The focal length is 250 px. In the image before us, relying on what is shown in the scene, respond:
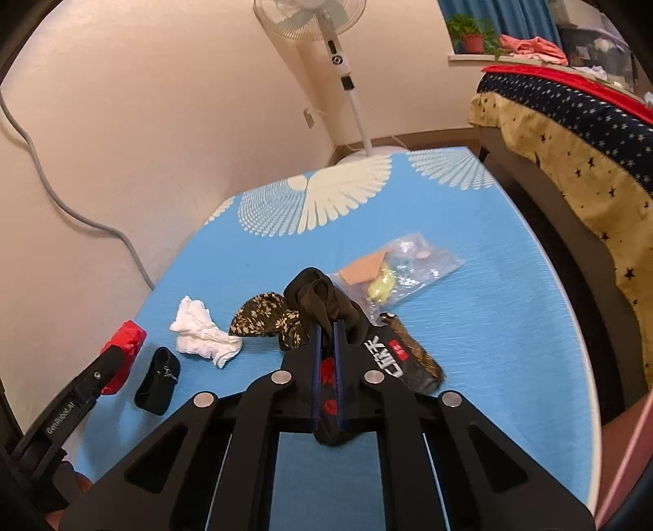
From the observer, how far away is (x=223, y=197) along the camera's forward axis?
48.1cm

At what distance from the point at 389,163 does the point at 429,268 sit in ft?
0.73

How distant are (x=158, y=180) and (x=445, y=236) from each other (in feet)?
1.35

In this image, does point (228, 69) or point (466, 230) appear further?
point (228, 69)

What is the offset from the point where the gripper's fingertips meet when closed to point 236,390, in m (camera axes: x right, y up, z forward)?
(-0.071, -0.059, 0.042)

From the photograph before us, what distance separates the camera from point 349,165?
37.4 cm

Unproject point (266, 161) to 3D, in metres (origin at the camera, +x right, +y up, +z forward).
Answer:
(-0.170, 0.303, 0.651)

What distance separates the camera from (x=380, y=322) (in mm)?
171

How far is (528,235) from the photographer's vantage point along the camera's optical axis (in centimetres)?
16.0

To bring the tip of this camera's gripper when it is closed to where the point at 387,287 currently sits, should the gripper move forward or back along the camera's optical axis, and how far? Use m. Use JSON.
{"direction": "forward", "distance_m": 0.052}

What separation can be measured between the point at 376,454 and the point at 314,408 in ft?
0.28

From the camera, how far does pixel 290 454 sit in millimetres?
125

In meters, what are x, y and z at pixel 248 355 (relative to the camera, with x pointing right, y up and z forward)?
(-0.065, -0.072, 0.193)

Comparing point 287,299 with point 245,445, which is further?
point 287,299

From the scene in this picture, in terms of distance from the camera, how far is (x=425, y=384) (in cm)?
12.8

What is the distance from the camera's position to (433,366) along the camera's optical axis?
5.26 inches

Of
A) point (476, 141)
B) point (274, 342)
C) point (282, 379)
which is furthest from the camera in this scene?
point (476, 141)

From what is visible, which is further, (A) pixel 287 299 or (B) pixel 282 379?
(A) pixel 287 299

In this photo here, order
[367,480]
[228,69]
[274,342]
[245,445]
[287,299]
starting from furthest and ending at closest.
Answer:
[228,69], [274,342], [287,299], [367,480], [245,445]

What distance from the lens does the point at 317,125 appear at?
1.09m

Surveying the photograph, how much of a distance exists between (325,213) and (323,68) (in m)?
1.18

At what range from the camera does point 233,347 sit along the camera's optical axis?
0.20 metres

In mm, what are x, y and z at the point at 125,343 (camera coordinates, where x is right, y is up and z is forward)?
(-167, -62, 152)

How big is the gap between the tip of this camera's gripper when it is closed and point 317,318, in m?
0.01

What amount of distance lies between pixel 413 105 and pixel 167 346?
1410mm

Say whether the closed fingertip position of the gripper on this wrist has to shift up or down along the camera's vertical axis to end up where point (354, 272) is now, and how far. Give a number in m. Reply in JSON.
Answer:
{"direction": "up", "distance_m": 0.033}

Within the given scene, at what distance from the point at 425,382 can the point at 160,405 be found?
0.22m
